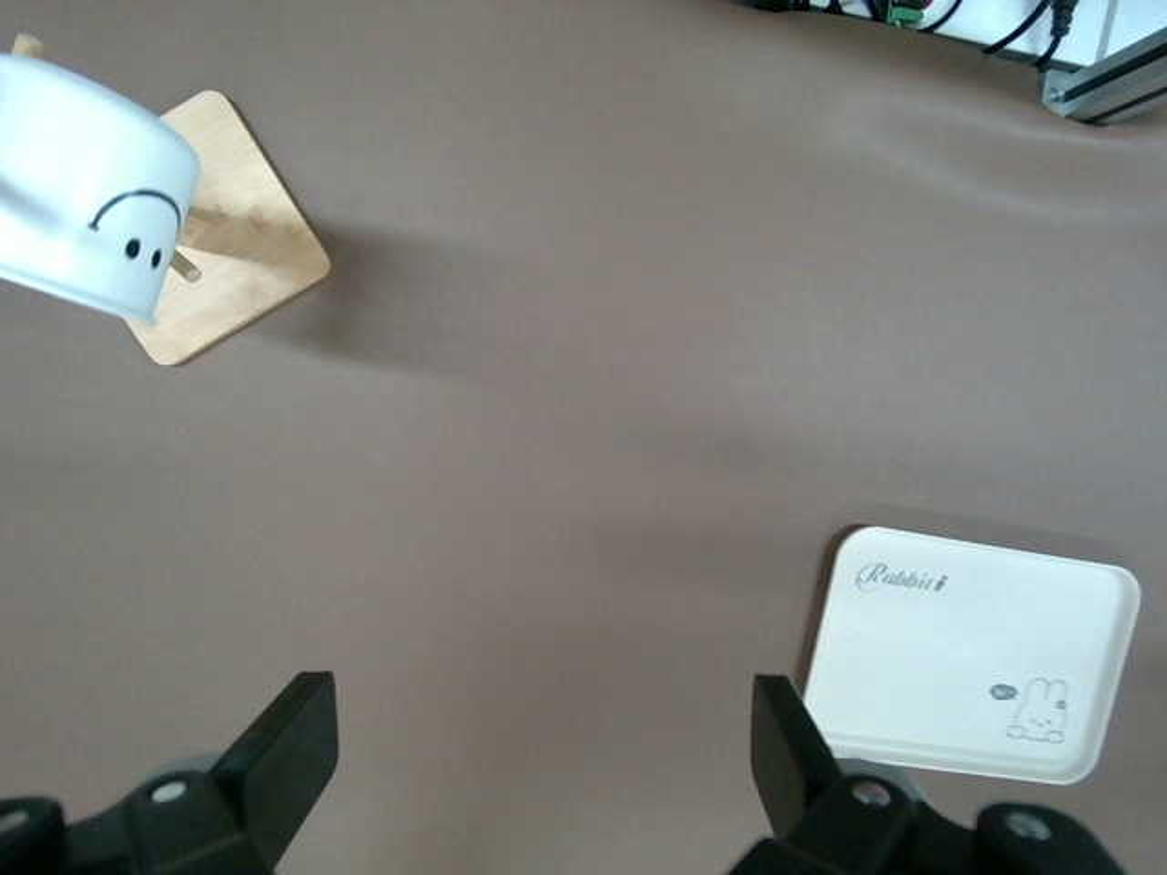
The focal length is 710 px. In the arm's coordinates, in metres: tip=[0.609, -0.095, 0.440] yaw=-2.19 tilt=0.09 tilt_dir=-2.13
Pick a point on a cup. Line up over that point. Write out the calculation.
Cup: pixel (99, 181)
Going straight down, the gripper lands at: (529, 475)
Offset right in the image ≈ -0.175 m
Offset up in the image ≈ 0.164 m
Image right, in the arm's axes = (cos(yaw), sin(yaw)) = (cos(-2.19), sin(-2.19)) = (-0.580, -0.814)
Image up, in the arm's axes = (-sin(yaw), cos(yaw)) = (0.814, -0.580)
Move = offset right × image right + offset up × image up = -0.175 × (-0.580, -0.814) + 0.164 × (0.814, -0.580) = (0.235, 0.047) m
Target = tip + move = (0.609, -0.095) + (0.235, 0.047) = (0.844, -0.048) m
Length of the move = √(0.235² + 0.047²) = 0.240 m
Lined up before moving (within 0.02 m)? 0.240 ≥ 0.02, so no
